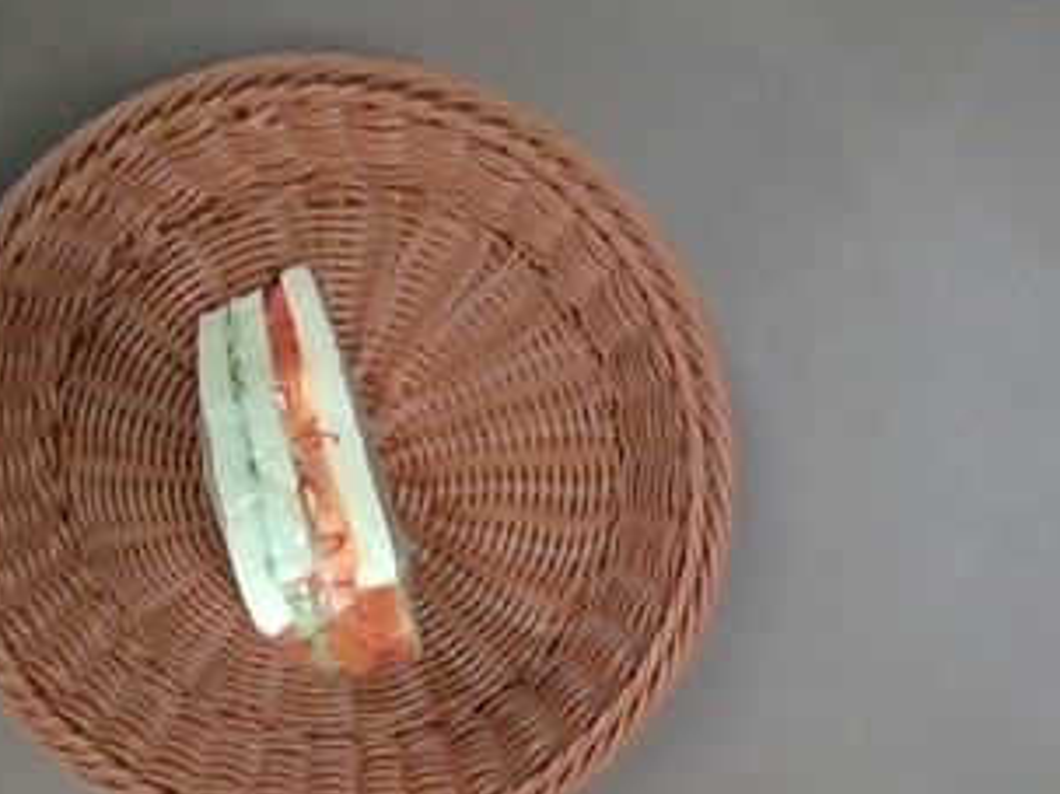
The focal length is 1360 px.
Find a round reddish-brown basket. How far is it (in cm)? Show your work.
Pixel: (89, 673)
Edges: (85, 779), (563, 141)
Apparent size = √((563 - 85)² + (779 - 141)²) = 797 px
Real size ≈ 29.2 cm
Depth = focal length × real size / apparent size = 1360 × 29.2 / 797 = 49.8 cm
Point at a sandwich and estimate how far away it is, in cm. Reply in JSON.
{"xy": [309, 470], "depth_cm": 44.1}
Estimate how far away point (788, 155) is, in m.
0.497
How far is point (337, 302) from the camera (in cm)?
50.6
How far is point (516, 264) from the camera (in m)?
0.500
